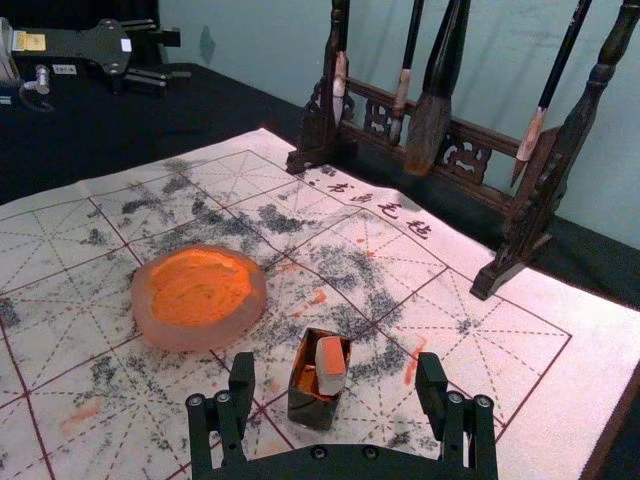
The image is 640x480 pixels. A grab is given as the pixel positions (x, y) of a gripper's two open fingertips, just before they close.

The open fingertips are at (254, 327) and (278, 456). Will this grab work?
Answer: No

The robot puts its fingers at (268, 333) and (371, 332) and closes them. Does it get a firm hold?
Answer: No

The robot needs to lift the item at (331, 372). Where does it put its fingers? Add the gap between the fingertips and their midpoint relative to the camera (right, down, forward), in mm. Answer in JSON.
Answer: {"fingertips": [[274, 362], [368, 379]], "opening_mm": 51, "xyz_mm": [2, 70, 211]}

